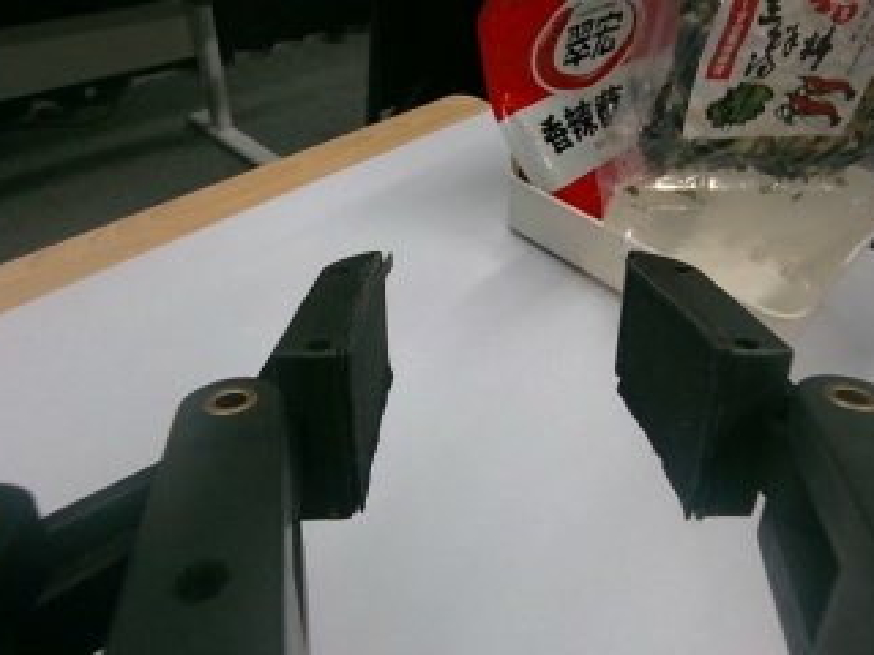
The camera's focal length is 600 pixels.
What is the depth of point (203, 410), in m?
0.073
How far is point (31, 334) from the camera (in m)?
0.334
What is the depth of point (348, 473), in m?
0.085
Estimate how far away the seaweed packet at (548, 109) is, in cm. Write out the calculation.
Real size ≈ 9.8 cm
Edges: (492, 109), (648, 109)
Size in the image = 648 − 492 = 156 px
Distance from the camera = focal length × real size ÷ size in the image = 600 × 9.8 ÷ 156 = 37.7 cm
